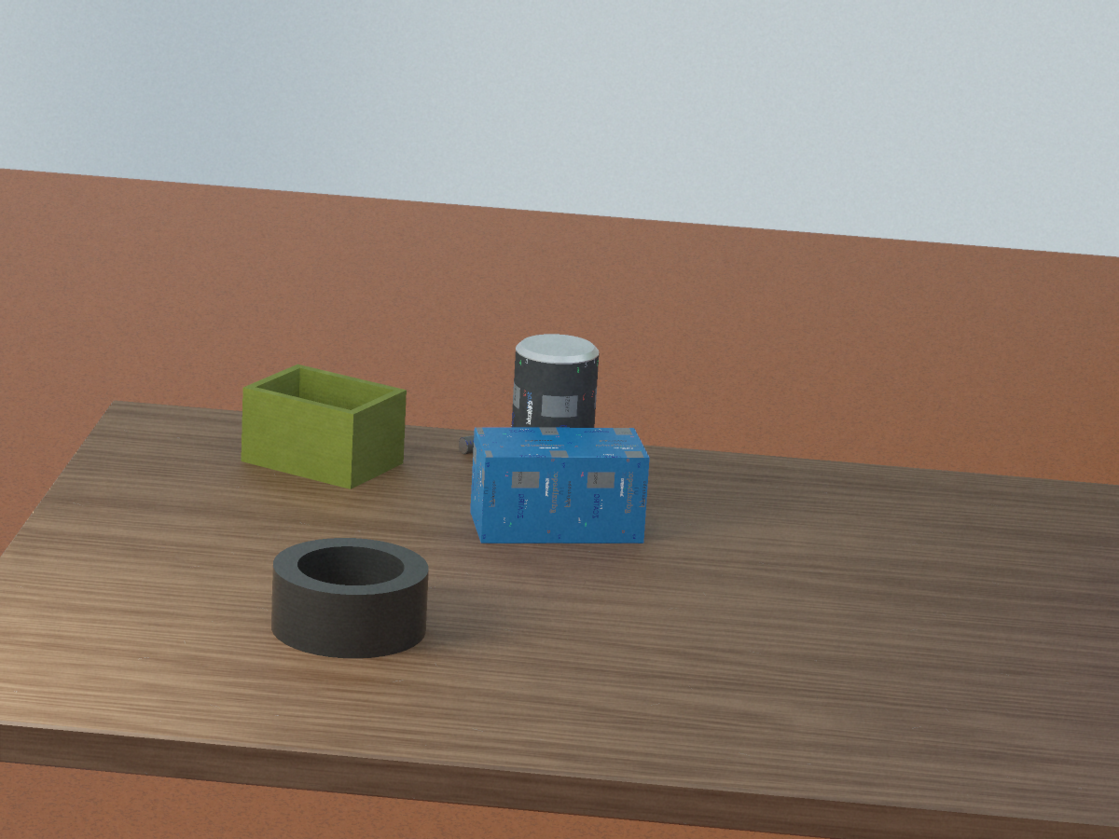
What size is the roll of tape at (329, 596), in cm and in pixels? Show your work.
True span ≈ 10.8 cm
Edge pixels: (272, 594), (426, 601)
Span in the image = √((426 − 272)² + (601 − 594)²) = 154 px
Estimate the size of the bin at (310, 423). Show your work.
True span ≈ 13.3 cm
Edge pixels: (242, 407), (403, 445)
Span in the image = √((403 − 242)² + (445 − 407)²) = 165 px
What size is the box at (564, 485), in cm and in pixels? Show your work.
True span ≈ 13.5 cm
Edge pixels: (472, 485), (647, 485)
Span in the image = 647 − 472 = 175 px
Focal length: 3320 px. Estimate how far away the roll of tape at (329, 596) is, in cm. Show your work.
Distance = focal length × true span / span in the image = 3320 × 10.8 / 154 = 232.8 cm
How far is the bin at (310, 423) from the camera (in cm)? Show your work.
Distance = focal length × true span / span in the image = 3320 × 13.3 / 165 = 267.6 cm
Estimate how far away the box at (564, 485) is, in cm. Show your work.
Distance = focal length × true span / span in the image = 3320 × 13.5 / 175 = 256.1 cm
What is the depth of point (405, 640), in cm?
233.4
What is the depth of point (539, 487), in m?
2.536
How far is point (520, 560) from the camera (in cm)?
251.6
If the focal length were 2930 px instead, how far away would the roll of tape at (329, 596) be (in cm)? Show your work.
Distance = focal length × true span / span in the image = 2930 × 10.8 / 154 = 205.5 cm
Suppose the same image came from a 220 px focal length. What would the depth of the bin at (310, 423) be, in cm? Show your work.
Distance = focal length × true span / span in the image = 220 × 13.3 / 165 = 17.7 cm
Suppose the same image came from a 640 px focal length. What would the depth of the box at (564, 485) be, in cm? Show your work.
Distance = focal length × true span / span in the image = 640 × 13.5 / 175 = 49.4 cm
